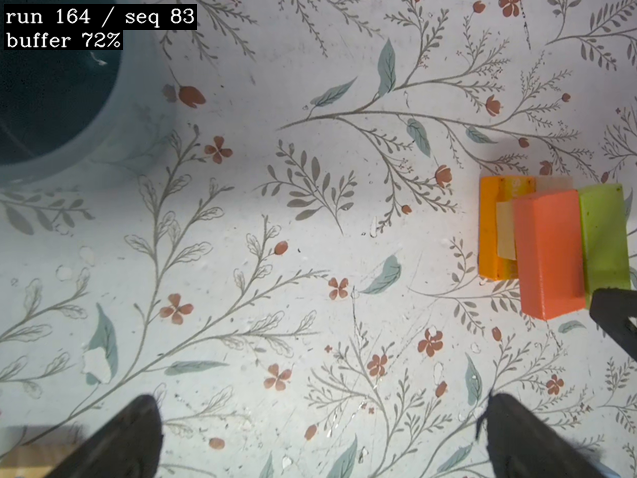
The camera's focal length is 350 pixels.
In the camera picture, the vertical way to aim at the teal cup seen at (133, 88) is up.
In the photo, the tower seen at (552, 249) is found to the right of the gripper.
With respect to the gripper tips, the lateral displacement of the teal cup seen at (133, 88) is 5 centimeters to the left.
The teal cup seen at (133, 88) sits 10 centimeters from the camera.
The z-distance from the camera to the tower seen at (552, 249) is 18 centimeters.
